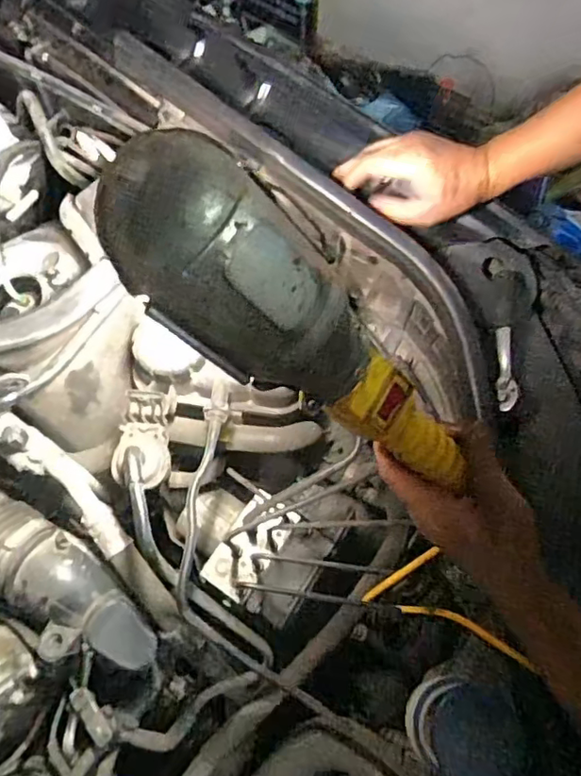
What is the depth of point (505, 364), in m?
0.515
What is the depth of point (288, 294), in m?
0.288
